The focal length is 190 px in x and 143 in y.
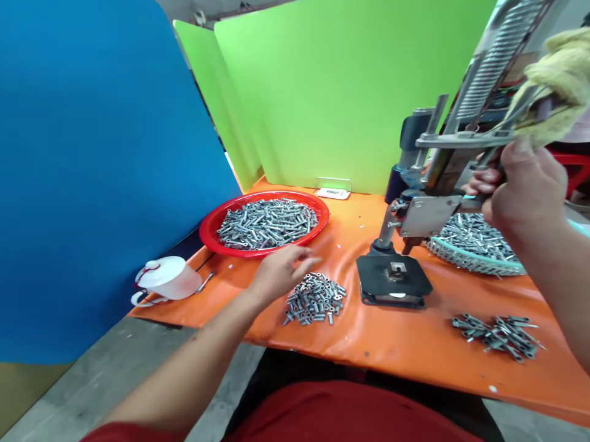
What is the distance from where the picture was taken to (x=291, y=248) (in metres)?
0.32

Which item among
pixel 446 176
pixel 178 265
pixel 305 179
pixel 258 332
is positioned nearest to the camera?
pixel 446 176

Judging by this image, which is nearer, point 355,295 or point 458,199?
point 458,199

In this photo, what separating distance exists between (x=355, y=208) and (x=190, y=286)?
55.0 cm

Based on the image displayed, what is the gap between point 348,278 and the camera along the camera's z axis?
428 millimetres

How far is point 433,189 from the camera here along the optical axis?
8.05 inches

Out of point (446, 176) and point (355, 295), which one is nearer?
point (446, 176)

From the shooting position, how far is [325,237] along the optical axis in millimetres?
552

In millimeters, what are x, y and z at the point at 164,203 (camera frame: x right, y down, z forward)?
(-305, -57, 467)

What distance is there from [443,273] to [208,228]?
0.57 m

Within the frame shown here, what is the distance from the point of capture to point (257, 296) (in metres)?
0.28

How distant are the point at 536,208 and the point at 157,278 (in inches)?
22.72

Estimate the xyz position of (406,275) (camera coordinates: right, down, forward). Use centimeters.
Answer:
(23.0, 14.9, 38.2)

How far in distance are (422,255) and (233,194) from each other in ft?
1.92

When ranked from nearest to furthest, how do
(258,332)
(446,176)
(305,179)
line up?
(446,176)
(258,332)
(305,179)

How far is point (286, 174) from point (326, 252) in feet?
1.62

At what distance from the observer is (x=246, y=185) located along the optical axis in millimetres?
865

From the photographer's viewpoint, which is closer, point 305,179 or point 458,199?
point 458,199

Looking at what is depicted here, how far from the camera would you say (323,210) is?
50.8cm

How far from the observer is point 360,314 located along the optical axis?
0.36m

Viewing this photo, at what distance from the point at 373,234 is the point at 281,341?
0.39 m

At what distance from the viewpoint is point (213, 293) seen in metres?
0.45

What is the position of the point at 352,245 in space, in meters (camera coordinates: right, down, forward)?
(0.159, 0.086, 0.513)
